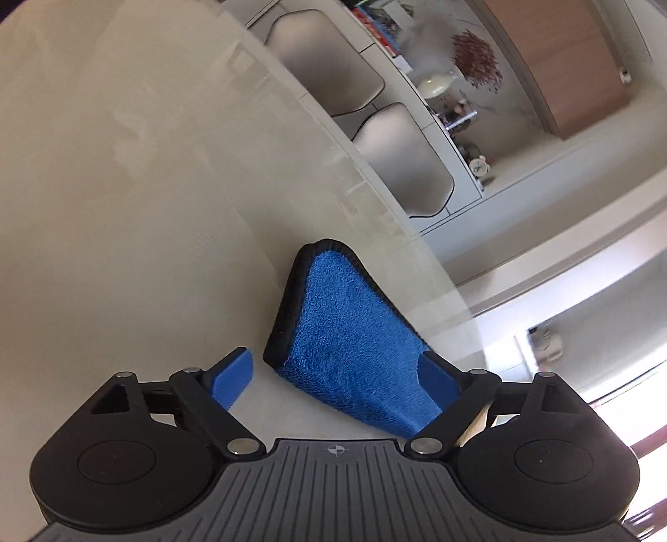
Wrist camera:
Operator: Can you tell how far the spot at pixel (526, 349) is from the camera? [centimetres]
Robot: 162.3
Operator: Quick one: depth of the spot at pixel (556, 249)? [centimetres]
Robot: 122.4
Operator: Estimate the real-world distance between the spot at pixel (450, 150) and the spot at pixel (556, 249). [centimetres]
Robot: 71.2
Operator: Kindly provide the distance between the spot at pixel (545, 323) and the spot at pixel (357, 175). [centimetres]
Robot: 221.6
Operator: Need the farther of the spot at pixel (450, 150) and the spot at pixel (425, 339) from the camera.
Robot: spot at pixel (450, 150)
